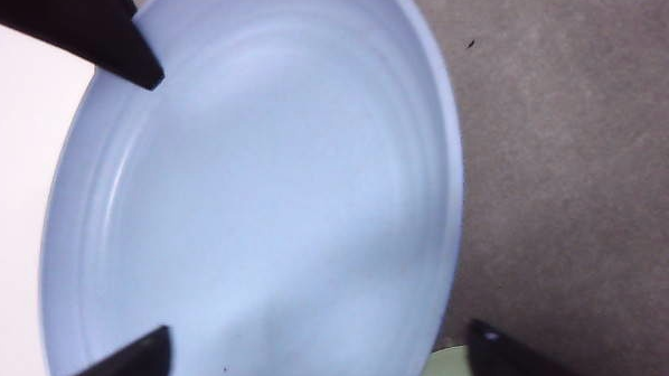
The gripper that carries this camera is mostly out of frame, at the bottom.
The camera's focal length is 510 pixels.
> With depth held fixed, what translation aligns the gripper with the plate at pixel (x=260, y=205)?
left by 0.9 in and up by 0.7 in
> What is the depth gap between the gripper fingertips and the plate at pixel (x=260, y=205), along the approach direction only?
approximately 2.7 in
